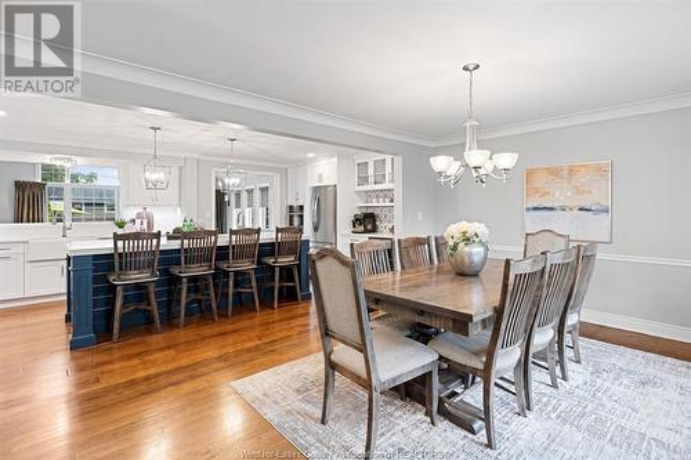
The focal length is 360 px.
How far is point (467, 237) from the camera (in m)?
2.87
